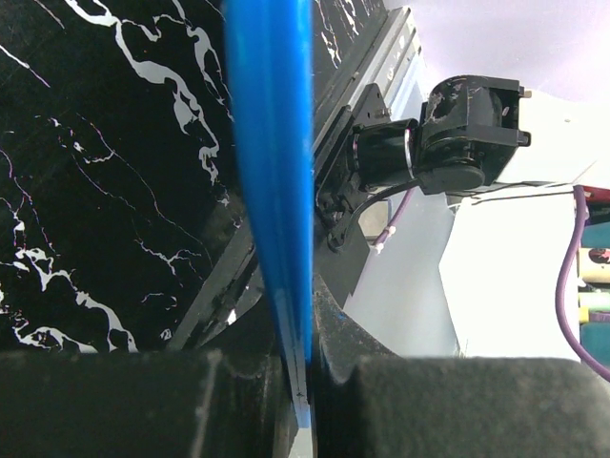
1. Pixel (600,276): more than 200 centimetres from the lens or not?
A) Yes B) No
A
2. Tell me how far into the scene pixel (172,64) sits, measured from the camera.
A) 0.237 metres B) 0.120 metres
A
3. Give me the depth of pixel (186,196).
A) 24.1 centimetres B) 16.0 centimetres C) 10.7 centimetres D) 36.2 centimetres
A
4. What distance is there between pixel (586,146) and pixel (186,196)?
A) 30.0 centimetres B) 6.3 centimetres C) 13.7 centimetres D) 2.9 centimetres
A
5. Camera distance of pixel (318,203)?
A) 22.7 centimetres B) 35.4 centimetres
B
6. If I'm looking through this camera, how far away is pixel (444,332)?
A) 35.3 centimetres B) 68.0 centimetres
B
